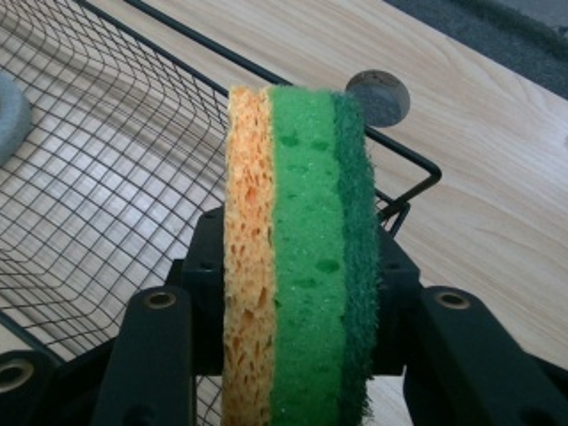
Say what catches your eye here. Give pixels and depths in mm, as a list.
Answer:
- sponge (302, 258): 65 mm

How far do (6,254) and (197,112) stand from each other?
6.14 inches

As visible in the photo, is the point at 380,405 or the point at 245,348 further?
the point at 380,405

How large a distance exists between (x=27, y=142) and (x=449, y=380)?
287 mm

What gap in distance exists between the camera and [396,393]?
0.769 feet

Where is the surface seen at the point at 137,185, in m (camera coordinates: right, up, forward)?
(-0.098, 0.019, 0.251)

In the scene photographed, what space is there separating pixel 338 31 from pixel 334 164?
0.915 feet

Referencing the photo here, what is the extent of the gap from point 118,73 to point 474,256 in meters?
0.282

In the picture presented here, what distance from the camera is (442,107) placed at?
300 mm

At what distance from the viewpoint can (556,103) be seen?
314mm

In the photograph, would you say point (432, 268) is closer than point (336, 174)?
No

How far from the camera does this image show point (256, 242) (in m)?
0.067

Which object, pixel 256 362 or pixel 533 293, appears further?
pixel 533 293

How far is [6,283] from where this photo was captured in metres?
0.224

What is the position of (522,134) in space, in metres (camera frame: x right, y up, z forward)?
(0.176, 0.059, 0.301)

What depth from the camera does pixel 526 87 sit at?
315 mm

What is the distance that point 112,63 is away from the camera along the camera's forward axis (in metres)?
0.277

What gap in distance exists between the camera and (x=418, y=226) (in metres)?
0.270
